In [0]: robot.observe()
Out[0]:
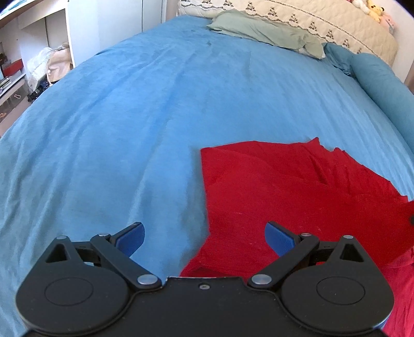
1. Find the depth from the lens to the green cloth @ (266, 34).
74.4 centimeters.
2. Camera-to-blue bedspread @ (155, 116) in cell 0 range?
28.7 centimeters.
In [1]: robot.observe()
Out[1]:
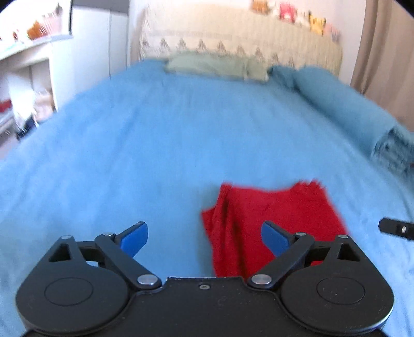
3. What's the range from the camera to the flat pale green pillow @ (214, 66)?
103.0 centimeters.
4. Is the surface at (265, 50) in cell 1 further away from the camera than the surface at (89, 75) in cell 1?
Yep.
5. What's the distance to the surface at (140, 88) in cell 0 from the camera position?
33.4 centimeters.
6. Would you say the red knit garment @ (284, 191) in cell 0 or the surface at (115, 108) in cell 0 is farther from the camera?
The surface at (115, 108) in cell 0.
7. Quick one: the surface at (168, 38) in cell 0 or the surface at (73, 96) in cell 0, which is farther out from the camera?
The surface at (168, 38) in cell 0.
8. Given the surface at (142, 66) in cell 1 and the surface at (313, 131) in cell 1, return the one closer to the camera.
The surface at (313, 131) in cell 1.
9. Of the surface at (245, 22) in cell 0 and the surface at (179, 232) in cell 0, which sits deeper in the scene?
The surface at (245, 22) in cell 0.
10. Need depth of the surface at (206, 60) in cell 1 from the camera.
103.3 centimeters.
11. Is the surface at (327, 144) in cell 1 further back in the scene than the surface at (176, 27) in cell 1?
Nope.
